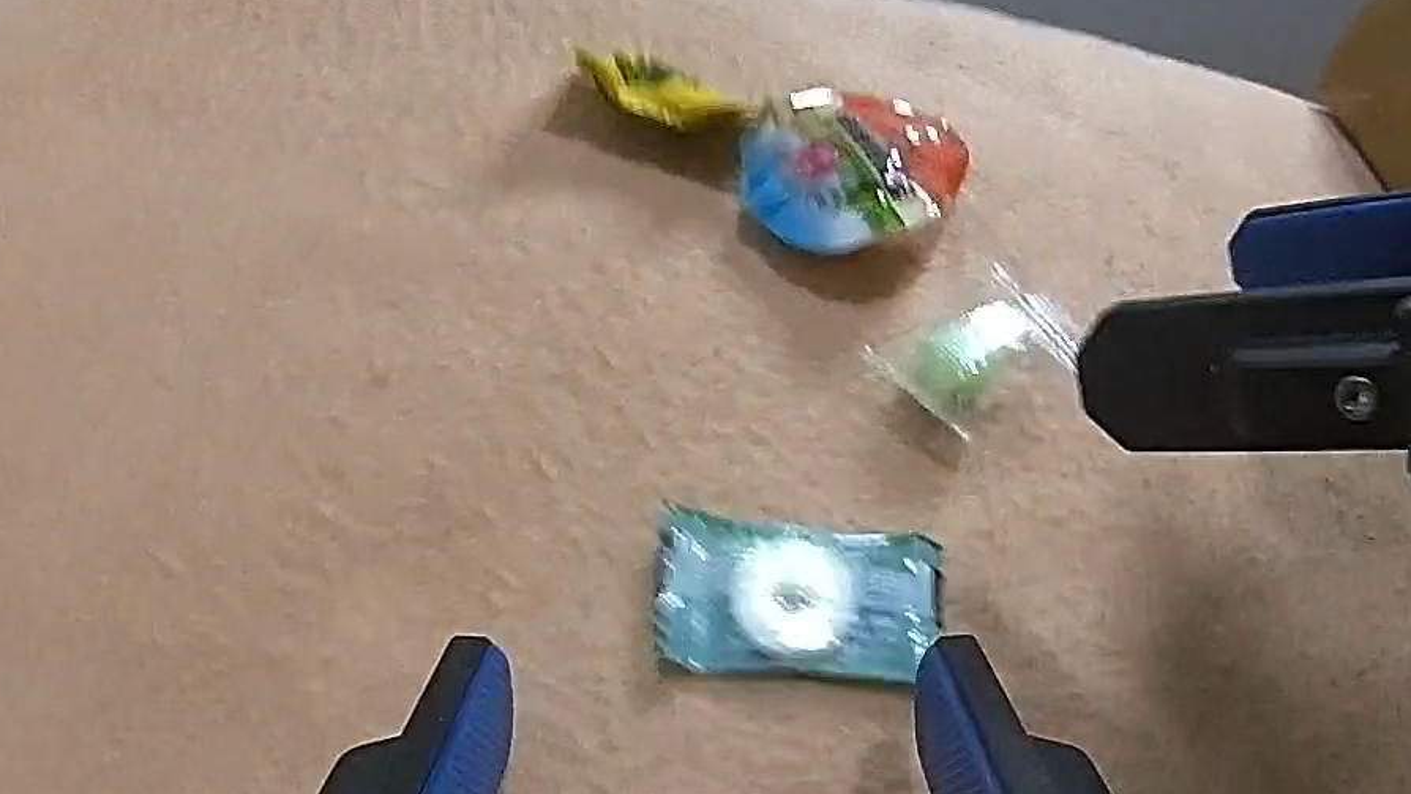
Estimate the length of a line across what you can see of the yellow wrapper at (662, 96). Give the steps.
True size ≈ 3.3 cm
Edge pixels: (574, 54), (720, 125)
Size in pixels = √((720 − 574)² + (125 − 54)²) = 162 px
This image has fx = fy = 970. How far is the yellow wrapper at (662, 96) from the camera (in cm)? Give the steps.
Depth = focal length × true size ÷ size in pixels = 970 × 3.3 ÷ 162 = 19.8 cm
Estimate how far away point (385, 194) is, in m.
0.18
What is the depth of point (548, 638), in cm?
13.8
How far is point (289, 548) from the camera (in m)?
0.14
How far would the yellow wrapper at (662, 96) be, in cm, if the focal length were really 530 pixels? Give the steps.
Depth = focal length × true size ÷ size in pixels = 530 × 3.3 ÷ 162 = 10.8 cm
